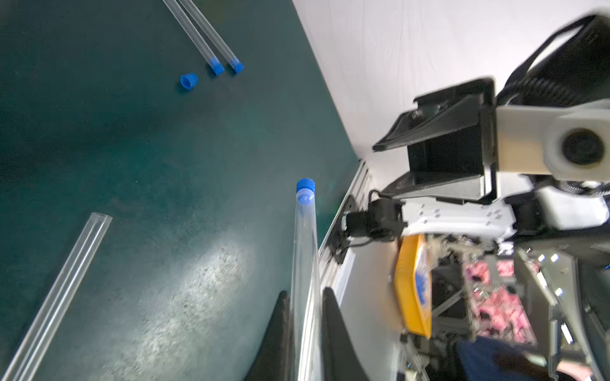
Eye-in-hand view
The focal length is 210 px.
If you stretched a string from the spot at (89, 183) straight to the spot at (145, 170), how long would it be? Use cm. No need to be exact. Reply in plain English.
Straight-line distance, the spot at (89, 183) to the spot at (145, 170): 5 cm.
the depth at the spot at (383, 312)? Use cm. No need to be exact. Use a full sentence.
The distance between the lens and the spot at (383, 312) is 65 cm.
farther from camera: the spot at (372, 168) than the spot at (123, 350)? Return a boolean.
True
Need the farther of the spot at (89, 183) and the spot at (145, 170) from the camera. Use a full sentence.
Between the spot at (89, 183) and the spot at (145, 170), the more distant from the lens is the spot at (145, 170).
